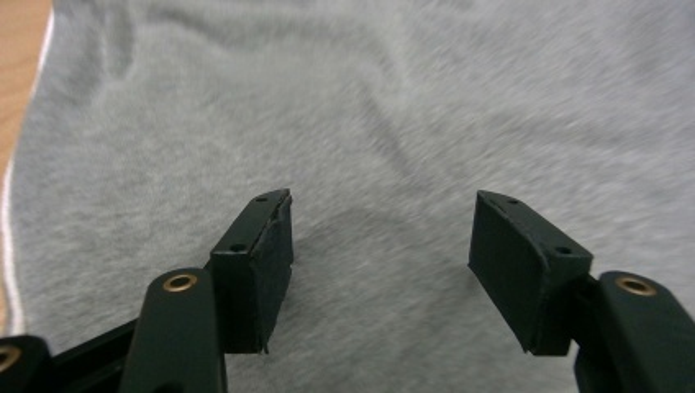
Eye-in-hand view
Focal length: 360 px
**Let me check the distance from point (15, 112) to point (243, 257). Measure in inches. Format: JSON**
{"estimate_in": 5.8}

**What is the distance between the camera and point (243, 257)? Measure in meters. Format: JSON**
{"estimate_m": 0.069}

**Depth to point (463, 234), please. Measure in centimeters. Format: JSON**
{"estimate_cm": 12.2}

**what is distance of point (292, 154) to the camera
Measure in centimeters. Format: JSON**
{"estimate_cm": 13.8}

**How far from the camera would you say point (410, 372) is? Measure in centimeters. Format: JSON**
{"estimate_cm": 10.2}

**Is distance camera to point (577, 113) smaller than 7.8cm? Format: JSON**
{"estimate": false}

